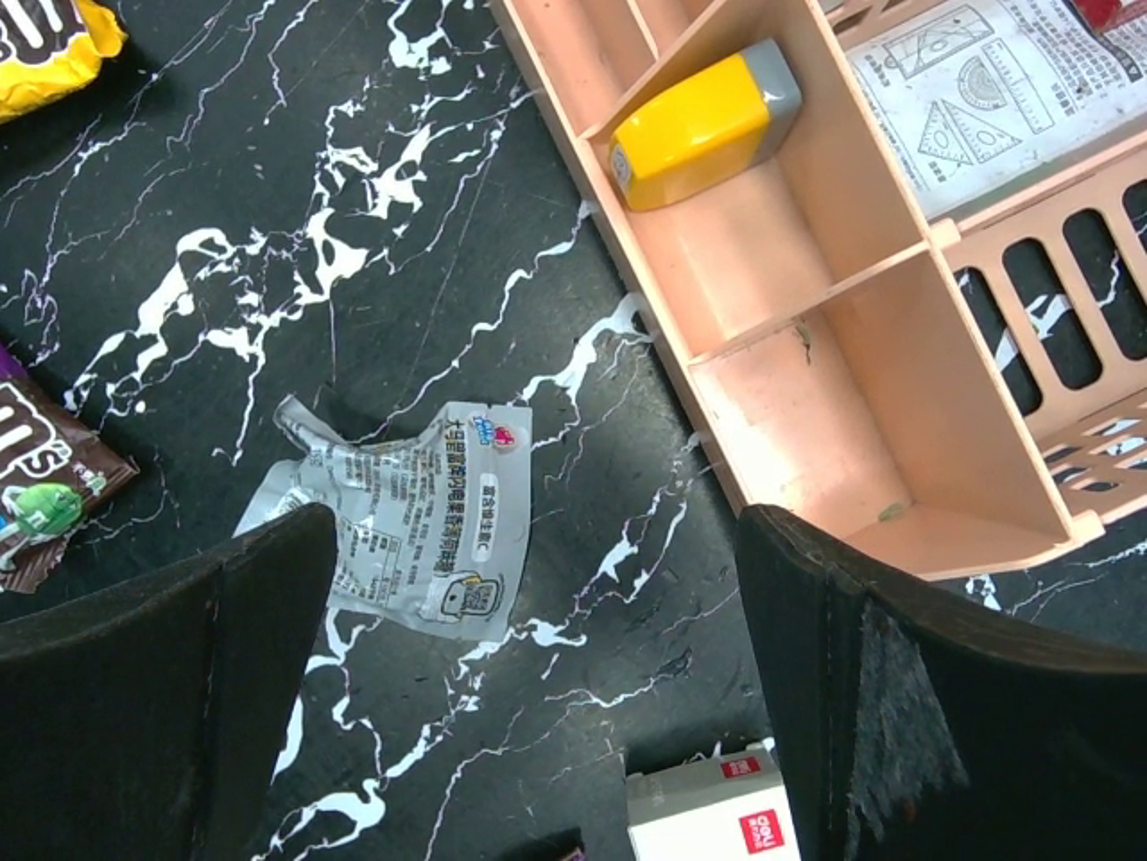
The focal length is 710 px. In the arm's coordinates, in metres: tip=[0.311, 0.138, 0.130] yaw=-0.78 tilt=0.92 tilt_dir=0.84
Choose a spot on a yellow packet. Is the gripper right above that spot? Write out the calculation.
Yellow packet: pixel (58, 43)
Spot straight below the gripper: (566, 494)
Gap right in the picture ≈ -0.181 m
Gap up in the picture ≈ 0.161 m
Picture right, in the arm's axes = (cos(yaw), sin(yaw)) = (cos(-0.78), sin(-0.78)) = (0.711, -0.703)
Picture up, in the arm's axes = (-sin(yaw), cos(yaw)) = (0.703, 0.711)
Move = gap right · picture right + gap up · picture up = -0.181 · (0.711, -0.703) + 0.161 · (0.703, 0.711) = (-0.016, 0.242) m
Goal = tip + move = (0.311, 0.138) + (-0.016, 0.242) = (0.295, 0.380) m
Distance to move = √((-0.016)² + 0.242²) = 0.243 m
Lined up (within 0.02 m)? 0.243 ≥ 0.02, so no
